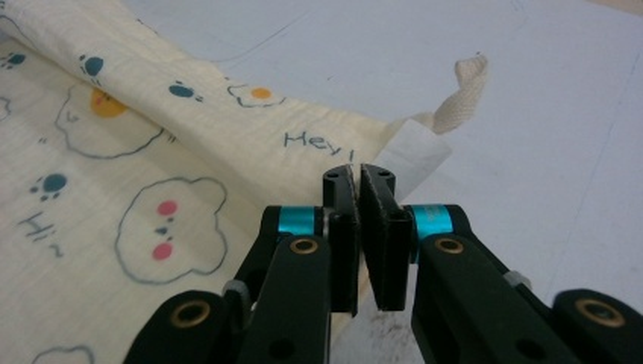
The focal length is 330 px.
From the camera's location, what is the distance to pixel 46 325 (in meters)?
0.12

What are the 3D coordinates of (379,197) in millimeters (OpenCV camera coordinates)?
(15, 4, 84)

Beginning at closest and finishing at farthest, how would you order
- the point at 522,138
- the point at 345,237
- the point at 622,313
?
the point at 622,313 → the point at 345,237 → the point at 522,138

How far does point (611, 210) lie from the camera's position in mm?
149

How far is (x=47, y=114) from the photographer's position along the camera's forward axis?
19.0cm

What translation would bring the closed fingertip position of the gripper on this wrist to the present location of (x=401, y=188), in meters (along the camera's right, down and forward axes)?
(0.026, -0.003, 0.029)

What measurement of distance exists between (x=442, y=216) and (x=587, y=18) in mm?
255

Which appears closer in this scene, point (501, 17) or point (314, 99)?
point (314, 99)

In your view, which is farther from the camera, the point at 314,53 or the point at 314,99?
the point at 314,53

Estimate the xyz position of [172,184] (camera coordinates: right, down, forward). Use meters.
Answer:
(-0.073, 0.001, 0.161)

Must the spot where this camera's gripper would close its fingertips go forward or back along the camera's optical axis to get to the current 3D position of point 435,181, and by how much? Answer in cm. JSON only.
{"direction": "forward", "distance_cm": 4.7}

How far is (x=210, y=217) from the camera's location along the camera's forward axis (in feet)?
0.49

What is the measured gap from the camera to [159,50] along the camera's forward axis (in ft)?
0.66

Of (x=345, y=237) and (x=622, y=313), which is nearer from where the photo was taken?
(x=622, y=313)

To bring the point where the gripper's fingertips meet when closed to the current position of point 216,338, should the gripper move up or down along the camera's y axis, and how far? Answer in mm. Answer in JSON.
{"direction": "down", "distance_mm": 17}

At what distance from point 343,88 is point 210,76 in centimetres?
7.7

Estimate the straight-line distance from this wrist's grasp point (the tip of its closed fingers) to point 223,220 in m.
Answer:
0.07

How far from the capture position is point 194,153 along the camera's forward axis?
16.8cm

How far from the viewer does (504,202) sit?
15.2 centimetres

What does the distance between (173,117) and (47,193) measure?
0.230ft

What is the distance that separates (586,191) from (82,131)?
26.1cm

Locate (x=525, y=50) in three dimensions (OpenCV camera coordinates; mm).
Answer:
(134, -86, 215)

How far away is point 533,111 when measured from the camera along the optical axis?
0.18 m

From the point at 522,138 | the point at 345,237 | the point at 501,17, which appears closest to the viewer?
the point at 345,237

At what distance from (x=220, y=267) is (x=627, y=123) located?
222 mm

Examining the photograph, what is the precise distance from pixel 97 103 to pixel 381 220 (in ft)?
0.64

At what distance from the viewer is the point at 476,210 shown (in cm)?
15.0
